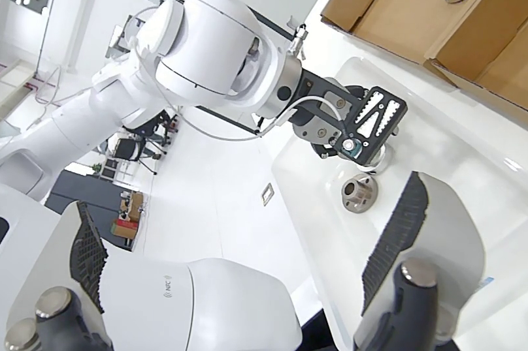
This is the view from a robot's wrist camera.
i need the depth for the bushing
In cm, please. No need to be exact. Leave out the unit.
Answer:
41
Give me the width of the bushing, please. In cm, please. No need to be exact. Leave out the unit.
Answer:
5
